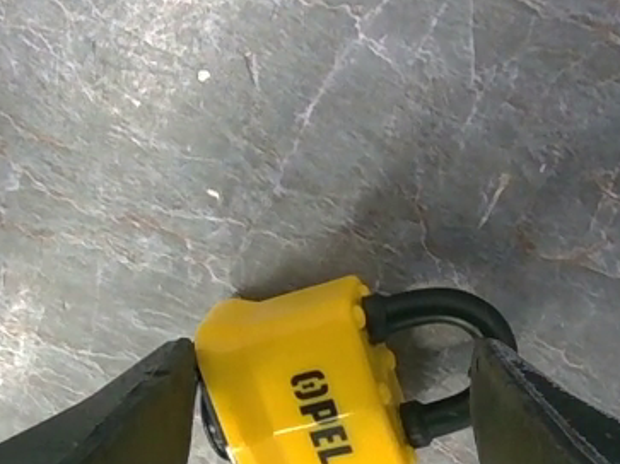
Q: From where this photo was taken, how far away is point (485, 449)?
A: 5.2 inches from the camera.
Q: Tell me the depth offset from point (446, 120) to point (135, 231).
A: Point (135, 231) sits 1.0 inches further back.
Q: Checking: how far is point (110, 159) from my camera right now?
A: The depth is 6.6 inches.
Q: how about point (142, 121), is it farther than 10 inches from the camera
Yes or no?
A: No.
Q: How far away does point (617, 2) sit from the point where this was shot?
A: Roughly 5.3 inches.
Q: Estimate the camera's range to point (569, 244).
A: Close to 6.0 inches.
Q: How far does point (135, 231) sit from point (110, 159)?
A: 0.7 inches or so.
